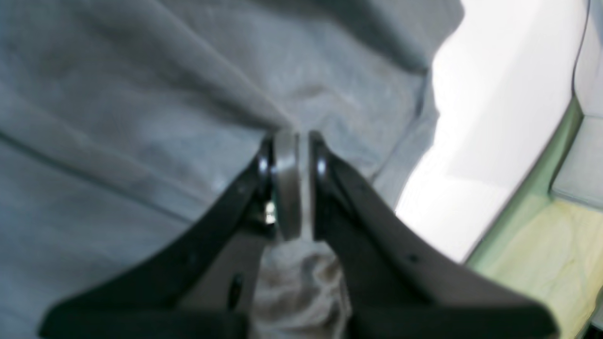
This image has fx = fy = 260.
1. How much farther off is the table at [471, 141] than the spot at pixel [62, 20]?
0.128 meters
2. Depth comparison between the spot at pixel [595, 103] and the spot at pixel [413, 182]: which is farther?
The spot at pixel [595, 103]
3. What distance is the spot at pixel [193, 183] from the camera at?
0.128 meters
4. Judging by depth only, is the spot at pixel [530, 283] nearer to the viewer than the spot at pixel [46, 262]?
Nope
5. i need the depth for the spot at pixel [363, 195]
0.078 meters
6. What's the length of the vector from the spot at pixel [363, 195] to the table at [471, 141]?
0.196 meters
